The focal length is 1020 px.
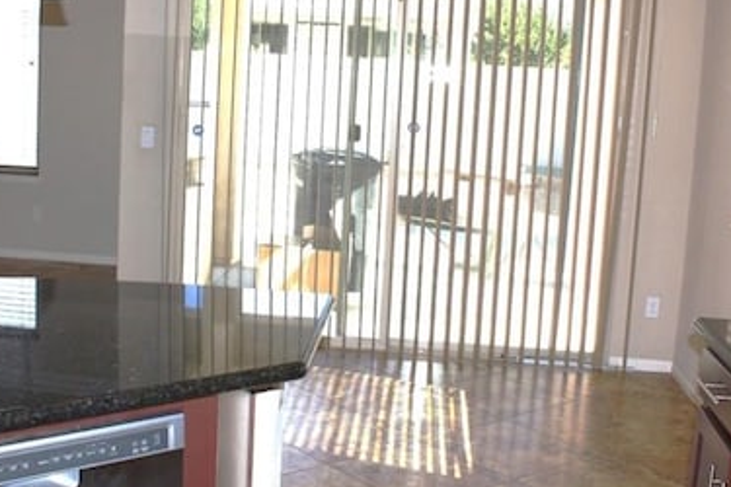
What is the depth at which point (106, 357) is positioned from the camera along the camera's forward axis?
6.50 ft

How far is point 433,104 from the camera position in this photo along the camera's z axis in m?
5.35

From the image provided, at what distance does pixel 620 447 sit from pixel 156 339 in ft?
8.87

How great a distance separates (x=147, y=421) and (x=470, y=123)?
3736 mm

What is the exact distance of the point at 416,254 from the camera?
5477 mm

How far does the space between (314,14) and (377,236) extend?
1.23 m

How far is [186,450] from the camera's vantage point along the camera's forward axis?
1.94 meters

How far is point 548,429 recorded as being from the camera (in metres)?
4.45

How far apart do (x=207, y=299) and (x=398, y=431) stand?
2.01m

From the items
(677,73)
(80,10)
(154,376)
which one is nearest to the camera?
(154,376)

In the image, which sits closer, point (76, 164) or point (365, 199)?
point (365, 199)

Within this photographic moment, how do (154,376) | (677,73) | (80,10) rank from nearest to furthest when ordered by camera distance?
(154,376), (677,73), (80,10)

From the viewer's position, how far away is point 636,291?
5426 mm

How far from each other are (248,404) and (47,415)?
0.48 metres

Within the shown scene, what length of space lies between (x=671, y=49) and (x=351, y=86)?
164 cm

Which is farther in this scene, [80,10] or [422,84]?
[80,10]

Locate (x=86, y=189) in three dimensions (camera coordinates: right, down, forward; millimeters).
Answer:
(-2090, -402, 7513)

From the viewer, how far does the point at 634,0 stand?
5.20m

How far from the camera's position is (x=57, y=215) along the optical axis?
7576mm

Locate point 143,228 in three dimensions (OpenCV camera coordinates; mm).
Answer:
(-1244, -82, 5631)

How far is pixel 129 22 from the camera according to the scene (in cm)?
543

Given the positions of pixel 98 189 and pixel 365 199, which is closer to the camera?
pixel 365 199

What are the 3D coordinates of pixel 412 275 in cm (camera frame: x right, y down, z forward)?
(25, 17, 549)
